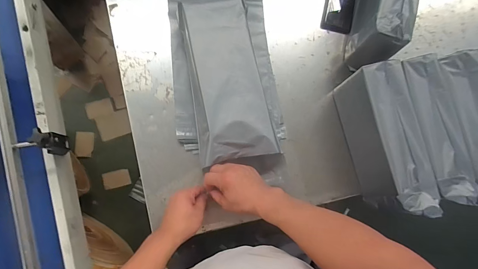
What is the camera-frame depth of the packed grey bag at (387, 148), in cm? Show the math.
Edge pixels: (369, 65), (414, 214)
Actual size across the line of sight ≈ 35.6 cm
Size in pixels = √((414 - 369)² + (214 - 65)²) = 156 px
Focal length ≈ 280 px
Depth = focal length · actual size / size in pixels = 280 · 35.6 / 156 = 63.9 cm
